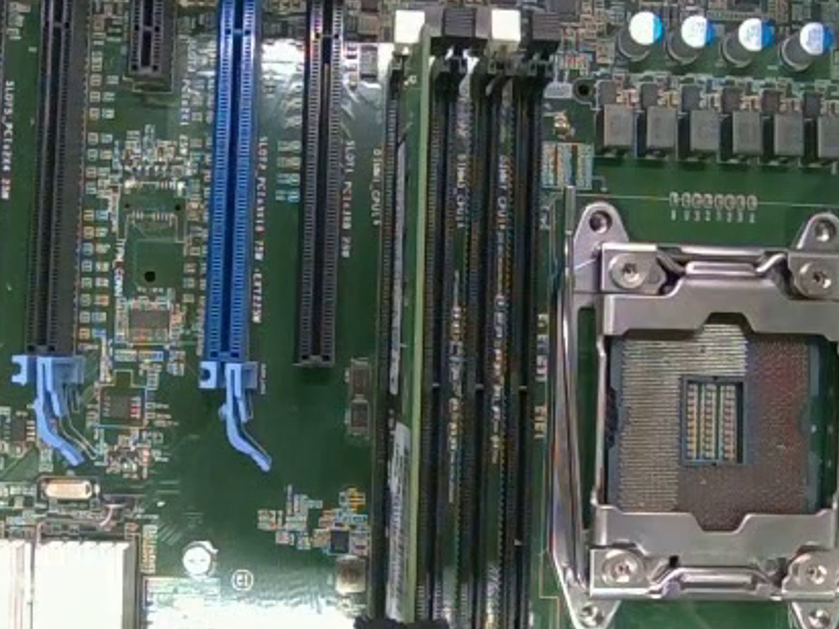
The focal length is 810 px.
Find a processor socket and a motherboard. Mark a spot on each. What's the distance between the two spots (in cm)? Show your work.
Processor socket: at (731, 407), depth ≈ 19.0 cm
Motherboard: at (256, 250), depth ≈ 19.0 cm
Offset across the image ≈ 11.9 cm
Depth offset = 19.0 − 19.0 = 0.0 cm
Total distance = √(offset across the image² + depth offset²) = √(11.9² + 0.0²) = 11.9 cm
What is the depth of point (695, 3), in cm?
19.6
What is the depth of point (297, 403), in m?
0.19
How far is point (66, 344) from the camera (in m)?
0.18
